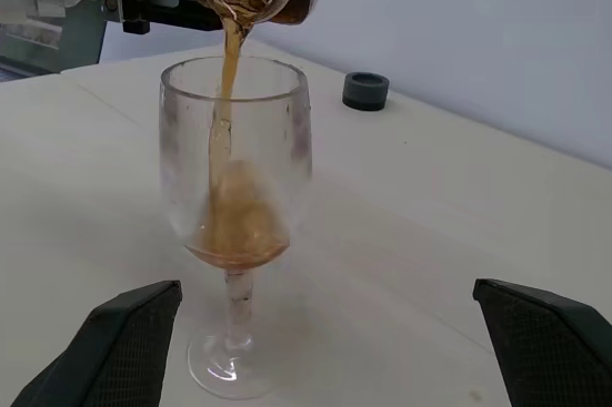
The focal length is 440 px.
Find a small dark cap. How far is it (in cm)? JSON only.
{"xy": [367, 89], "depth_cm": 62.0}
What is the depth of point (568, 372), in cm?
7.0
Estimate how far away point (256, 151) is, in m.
0.176
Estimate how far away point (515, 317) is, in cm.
8.6
